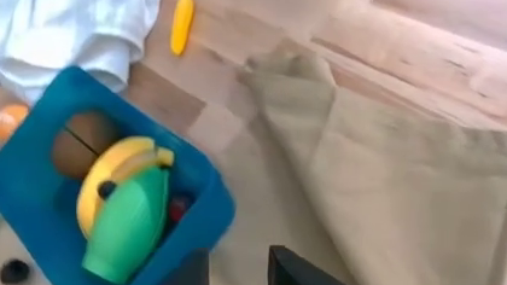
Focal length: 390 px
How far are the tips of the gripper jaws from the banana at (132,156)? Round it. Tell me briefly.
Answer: 9 inches.
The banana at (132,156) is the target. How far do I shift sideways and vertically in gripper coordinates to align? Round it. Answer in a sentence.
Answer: The sideways and vertical offset from the gripper's axis to the banana at (132,156) is 3 inches left and 1 inch down.
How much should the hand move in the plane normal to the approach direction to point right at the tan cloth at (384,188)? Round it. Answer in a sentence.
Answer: To center the tan cloth at (384,188) on the tool axis, the gripper moves 4 inches right and 1 inch down.
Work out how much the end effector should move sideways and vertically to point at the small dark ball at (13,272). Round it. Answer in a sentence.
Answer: The move is 7 inches left and 5 inches down.
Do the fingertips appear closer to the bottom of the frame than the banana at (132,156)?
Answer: Yes.
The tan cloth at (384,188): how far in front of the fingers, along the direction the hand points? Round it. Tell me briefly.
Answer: Still 6 inches.
